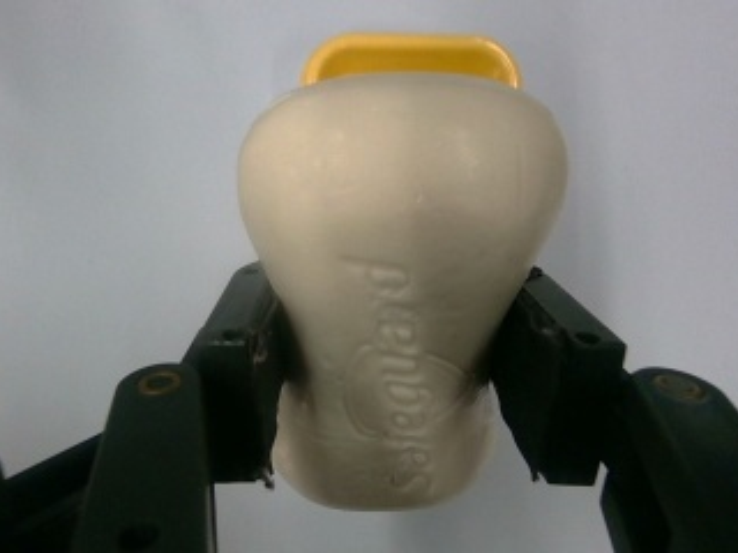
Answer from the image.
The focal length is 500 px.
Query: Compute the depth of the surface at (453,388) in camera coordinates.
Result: 3.1 in
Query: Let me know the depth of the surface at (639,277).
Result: 10.4 in
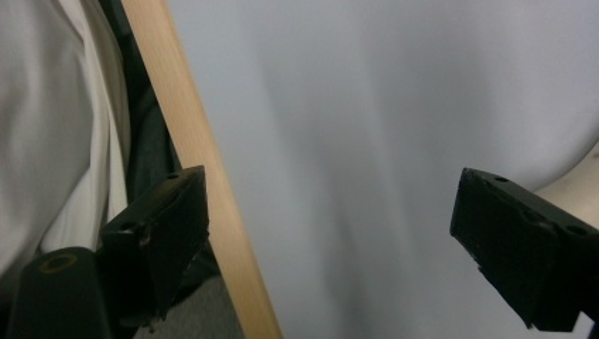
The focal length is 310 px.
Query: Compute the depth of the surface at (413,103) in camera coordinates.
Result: 6.9 in
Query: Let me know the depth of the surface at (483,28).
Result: 6.6 in
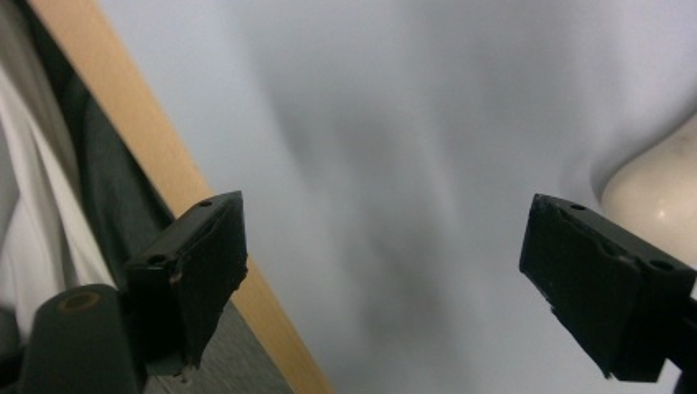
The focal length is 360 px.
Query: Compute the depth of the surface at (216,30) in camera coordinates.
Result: 5.3 in
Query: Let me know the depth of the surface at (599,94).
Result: 5.7 in
